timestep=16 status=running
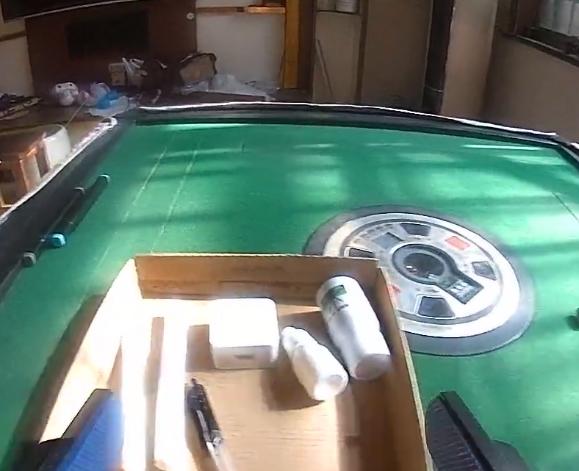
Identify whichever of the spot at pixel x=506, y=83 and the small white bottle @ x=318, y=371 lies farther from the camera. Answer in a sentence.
Of the spot at pixel x=506, y=83 and the small white bottle @ x=318, y=371, the more remote from the camera is the spot at pixel x=506, y=83.
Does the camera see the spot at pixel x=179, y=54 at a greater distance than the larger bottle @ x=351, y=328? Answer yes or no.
Yes.
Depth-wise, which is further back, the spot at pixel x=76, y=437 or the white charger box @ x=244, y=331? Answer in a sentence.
Of the spot at pixel x=76, y=437 and the white charger box @ x=244, y=331, the more distant from the viewpoint is the white charger box @ x=244, y=331.
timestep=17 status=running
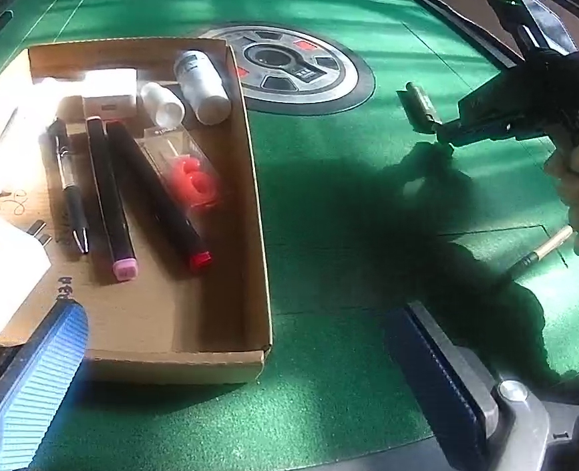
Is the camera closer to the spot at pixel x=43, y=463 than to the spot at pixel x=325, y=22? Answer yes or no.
Yes.
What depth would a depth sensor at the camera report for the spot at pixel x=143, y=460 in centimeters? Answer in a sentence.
In this image, the depth of the spot at pixel x=143, y=460 is roughly 15.7 centimeters.
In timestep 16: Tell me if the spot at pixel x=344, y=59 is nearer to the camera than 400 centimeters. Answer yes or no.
Yes.
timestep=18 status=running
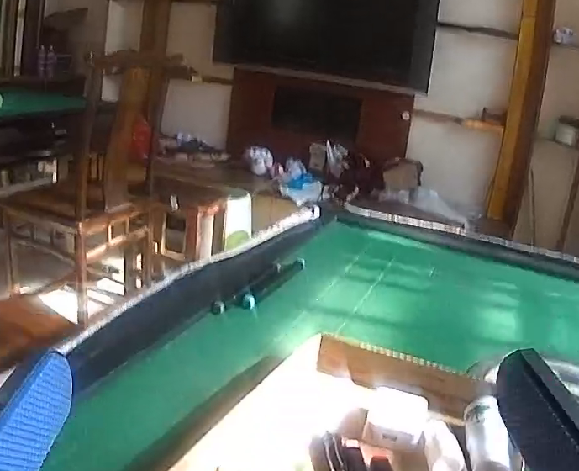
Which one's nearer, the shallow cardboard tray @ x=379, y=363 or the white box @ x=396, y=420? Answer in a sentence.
In the comparison between the shallow cardboard tray @ x=379, y=363 and the white box @ x=396, y=420, the closer to the camera is the white box.
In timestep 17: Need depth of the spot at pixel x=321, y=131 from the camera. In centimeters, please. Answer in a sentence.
The picture puts the spot at pixel x=321, y=131 at a depth of 34.7 centimeters.
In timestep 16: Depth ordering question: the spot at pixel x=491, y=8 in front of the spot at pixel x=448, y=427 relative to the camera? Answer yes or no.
No.
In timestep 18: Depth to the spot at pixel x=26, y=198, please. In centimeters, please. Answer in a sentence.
The range from the camera to the spot at pixel x=26, y=198 is 158.0 centimeters.
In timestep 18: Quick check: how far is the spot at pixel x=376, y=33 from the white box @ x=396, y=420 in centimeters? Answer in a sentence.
Taking depth into account, the spot at pixel x=376, y=33 and the white box @ x=396, y=420 are 238.2 centimeters apart.
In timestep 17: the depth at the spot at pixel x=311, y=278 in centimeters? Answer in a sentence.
In camera coordinates, the spot at pixel x=311, y=278 has a depth of 24.5 centimeters.
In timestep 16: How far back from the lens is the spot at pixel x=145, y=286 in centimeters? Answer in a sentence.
The range from the camera to the spot at pixel x=145, y=286 is 36.3 centimeters.
